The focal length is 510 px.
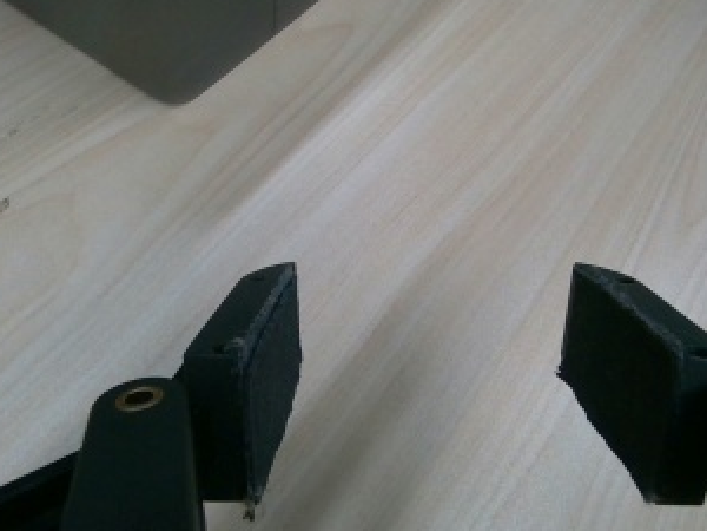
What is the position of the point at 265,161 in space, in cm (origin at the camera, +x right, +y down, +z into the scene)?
(-3.2, -3.9, 19.3)

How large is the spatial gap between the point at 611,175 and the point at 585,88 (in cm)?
4.8

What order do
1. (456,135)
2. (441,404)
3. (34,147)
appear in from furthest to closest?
(456,135), (34,147), (441,404)

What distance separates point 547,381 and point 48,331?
0.160 meters

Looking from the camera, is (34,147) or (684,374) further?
(34,147)

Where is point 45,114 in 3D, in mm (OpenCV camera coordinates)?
(-110, -54, 191)

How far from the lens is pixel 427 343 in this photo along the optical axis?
0.172 metres

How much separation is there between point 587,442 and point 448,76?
0.514 ft

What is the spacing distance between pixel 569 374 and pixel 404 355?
7.3cm

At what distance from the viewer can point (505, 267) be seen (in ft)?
0.611

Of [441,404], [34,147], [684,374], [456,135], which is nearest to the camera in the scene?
[684,374]

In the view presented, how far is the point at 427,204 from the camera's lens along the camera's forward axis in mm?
194

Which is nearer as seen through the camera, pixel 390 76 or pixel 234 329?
pixel 234 329

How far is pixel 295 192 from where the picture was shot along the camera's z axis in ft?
0.621

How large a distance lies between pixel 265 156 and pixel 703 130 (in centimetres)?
20.0

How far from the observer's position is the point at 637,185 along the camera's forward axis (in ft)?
0.686

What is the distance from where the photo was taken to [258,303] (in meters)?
0.085

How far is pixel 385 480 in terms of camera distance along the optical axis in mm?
153

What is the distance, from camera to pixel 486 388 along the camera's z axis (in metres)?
0.167

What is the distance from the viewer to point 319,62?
0.216 m

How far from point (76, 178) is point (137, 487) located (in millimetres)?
156

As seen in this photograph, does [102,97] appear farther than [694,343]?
Yes

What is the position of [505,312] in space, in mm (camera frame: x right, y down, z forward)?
(54, 17, 179)
